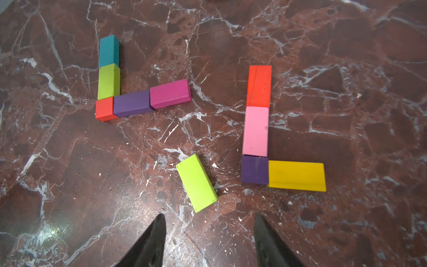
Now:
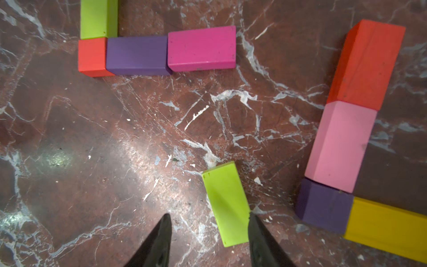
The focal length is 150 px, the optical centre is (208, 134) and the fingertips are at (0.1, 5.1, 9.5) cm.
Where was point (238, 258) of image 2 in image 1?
[209, 225]
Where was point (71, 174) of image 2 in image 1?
[85, 190]
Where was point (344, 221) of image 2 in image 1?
[266, 174]
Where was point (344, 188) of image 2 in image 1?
[262, 154]
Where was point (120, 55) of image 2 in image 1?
[122, 104]
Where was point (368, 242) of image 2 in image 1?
[284, 185]
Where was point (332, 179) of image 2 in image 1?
[253, 150]
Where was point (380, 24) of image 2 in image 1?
[259, 65]
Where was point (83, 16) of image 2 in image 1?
[100, 87]
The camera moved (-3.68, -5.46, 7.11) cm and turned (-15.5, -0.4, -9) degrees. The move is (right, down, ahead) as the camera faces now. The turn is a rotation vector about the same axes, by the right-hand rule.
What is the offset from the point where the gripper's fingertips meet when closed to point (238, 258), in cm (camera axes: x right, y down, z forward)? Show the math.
Match in image 1: (209, 225)
Lens distortion: small
Without the rotation = (209, 225) rotated by (15.5, 0.4, 9) degrees = (200, 176)
Disparity in y = 176 - 258 = -82 px
Pixels from centre = 176 - 134 = 42 px
Depth = (focal length × move down - pixels from centre × move ahead) / disparity = (150 × (-5.46) - 42 × 7.11) / (-82) = (-819 - 298.62) / (-82) = -1117.62 / (-82) = 13.6 cm
Right of the camera ≈ 2.7 cm
Down from the camera ≈ 10.5 cm
Offset = (right, down, depth) - fingertips = (2.7, 10.5, 13.6) - (0.1, 5.1, 9.5) = (2.6, 5.4, 4.1) cm
Is that point where the fingertips would close? no
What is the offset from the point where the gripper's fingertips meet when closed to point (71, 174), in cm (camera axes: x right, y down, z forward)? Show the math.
Match in image 1: (85, 190)
Lens distortion: small
Without the rotation = (85, 190) rotated by (15.5, 0.4, 9) degrees = (88, 129)
Disparity in y = 129 - 174 = -45 px
Pixels from centre = 129 - 134 = -5 px
Depth = (focal length × move down - pixels from centre × move ahead) / disparity = (150 × (-5.46) - (-5) × 7.11) / (-45) = (-819 - (-35.55)) / (-45) = -783.45 / (-45) = 17.4 cm
Right of the camera ≈ -15.9 cm
Down from the camera ≈ 4.3 cm
Offset = (right, down, depth) - fingertips = (-15.9, 4.3, 17.4) - (0.1, 5.1, 9.5) = (-16.0, -0.8, 7.9) cm
Is that point where the fingertips would close? no
